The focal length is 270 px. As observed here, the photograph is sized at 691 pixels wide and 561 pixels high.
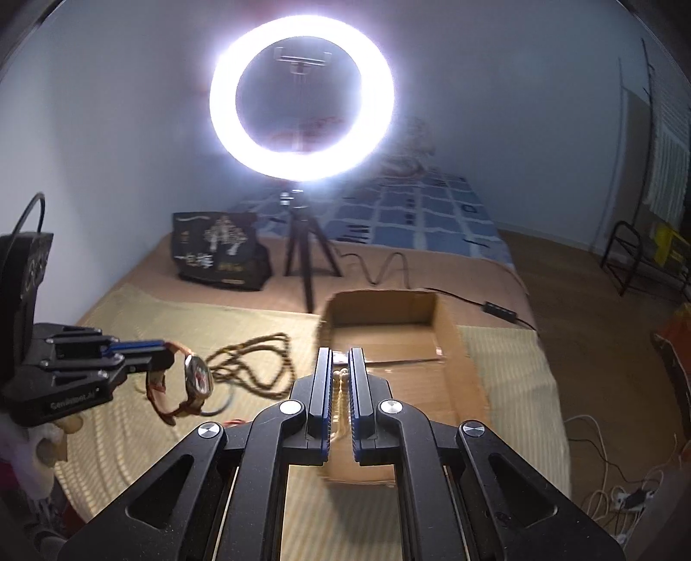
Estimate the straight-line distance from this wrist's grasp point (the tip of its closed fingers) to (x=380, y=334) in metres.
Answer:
0.269

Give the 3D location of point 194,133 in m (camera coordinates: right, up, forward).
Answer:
(-0.500, 0.529, 0.703)

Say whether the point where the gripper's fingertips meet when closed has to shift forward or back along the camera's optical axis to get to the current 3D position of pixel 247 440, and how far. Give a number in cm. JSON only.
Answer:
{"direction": "back", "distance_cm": 7.1}

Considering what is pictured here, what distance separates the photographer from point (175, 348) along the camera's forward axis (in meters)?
0.171

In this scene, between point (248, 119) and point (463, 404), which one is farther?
point (248, 119)

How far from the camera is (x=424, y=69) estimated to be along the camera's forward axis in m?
1.060

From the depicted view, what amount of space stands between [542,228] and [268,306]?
5.941ft

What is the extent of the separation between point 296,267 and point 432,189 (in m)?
0.824

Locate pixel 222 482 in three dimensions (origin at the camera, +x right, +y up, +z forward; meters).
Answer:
(-0.030, -0.051, 0.050)

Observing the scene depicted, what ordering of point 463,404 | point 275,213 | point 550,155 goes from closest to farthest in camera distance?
point 463,404
point 275,213
point 550,155

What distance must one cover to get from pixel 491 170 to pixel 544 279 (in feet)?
2.379

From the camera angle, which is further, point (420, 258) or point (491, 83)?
point (491, 83)

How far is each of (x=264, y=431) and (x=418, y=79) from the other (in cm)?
166.5

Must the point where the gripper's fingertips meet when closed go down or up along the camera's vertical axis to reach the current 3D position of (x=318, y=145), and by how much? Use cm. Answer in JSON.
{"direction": "up", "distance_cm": 23.9}

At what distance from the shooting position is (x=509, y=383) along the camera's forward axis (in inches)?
11.77

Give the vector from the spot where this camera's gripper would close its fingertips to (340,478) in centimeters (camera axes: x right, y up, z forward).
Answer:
(-0.1, -16.5, 9.8)

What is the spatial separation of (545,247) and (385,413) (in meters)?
1.839

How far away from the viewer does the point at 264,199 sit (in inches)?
39.74

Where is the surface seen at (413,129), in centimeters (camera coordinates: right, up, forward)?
(30.1, 65.2, 93.0)

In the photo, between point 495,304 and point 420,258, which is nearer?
point 495,304

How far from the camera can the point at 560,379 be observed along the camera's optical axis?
0.621 m

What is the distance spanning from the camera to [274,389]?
1.054ft

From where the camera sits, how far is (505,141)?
1170mm

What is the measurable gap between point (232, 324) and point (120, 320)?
0.285 m

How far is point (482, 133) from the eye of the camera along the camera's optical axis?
1195 mm

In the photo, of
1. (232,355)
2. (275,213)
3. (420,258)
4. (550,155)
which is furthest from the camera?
(550,155)

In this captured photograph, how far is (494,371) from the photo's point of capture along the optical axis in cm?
31.9
